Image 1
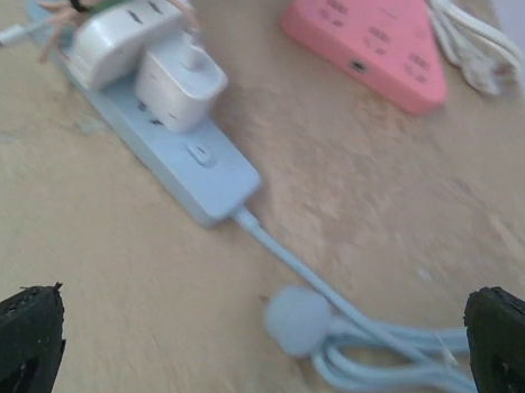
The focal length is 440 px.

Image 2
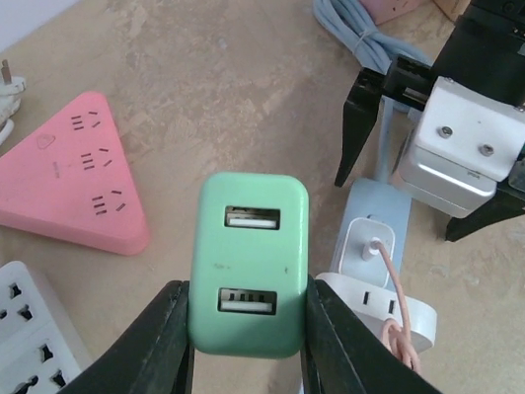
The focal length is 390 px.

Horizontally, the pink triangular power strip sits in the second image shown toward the left.
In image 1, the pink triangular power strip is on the right.
